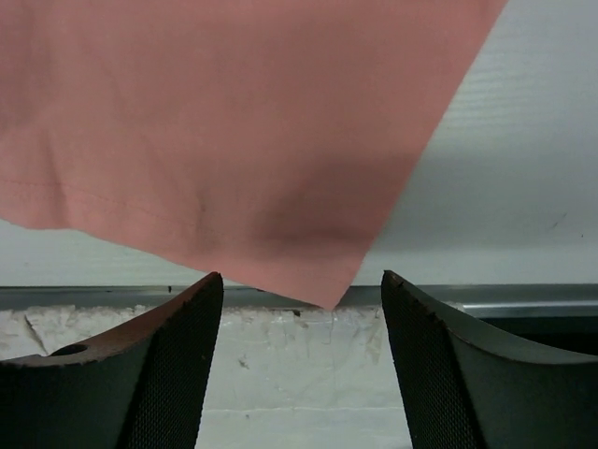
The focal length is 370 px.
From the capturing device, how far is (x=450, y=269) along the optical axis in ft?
0.585

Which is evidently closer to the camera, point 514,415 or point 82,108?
point 514,415

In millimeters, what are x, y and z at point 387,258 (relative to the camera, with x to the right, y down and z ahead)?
(39, 14, 177)

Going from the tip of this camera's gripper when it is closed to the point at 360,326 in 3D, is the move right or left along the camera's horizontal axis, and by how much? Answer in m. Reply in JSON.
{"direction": "right", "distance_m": 0.030}

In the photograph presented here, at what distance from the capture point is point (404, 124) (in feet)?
0.466

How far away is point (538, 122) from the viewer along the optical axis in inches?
5.48

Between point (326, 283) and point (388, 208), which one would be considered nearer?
point (388, 208)

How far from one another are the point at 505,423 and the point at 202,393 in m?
0.091

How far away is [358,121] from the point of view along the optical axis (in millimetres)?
142

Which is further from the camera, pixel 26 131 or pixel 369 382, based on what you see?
pixel 369 382

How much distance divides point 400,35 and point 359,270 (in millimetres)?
103

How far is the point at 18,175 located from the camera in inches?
6.36

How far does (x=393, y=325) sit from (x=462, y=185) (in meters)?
0.067

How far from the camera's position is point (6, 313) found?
0.205m

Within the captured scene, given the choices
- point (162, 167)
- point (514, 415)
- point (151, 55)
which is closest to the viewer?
point (514, 415)

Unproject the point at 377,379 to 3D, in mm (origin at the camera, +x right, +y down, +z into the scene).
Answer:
(43, 89, 219)

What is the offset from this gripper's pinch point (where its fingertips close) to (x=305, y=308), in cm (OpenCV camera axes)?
(0.1, 2.3, 4.4)

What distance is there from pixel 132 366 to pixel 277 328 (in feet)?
0.436

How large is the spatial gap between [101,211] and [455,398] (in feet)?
0.537

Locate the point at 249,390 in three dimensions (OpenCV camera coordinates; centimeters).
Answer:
(-3.6, 10.1, 23.2)

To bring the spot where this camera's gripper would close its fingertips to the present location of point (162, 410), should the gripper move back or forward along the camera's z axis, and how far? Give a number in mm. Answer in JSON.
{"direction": "back", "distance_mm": 64}

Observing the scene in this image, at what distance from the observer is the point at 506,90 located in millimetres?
134

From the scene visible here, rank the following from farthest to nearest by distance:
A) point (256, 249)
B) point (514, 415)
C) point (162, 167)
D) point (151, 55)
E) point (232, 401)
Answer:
1. point (232, 401)
2. point (256, 249)
3. point (162, 167)
4. point (151, 55)
5. point (514, 415)

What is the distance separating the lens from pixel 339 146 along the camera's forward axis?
148mm

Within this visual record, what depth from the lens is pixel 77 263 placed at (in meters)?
0.188

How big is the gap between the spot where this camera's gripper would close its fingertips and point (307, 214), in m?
0.030
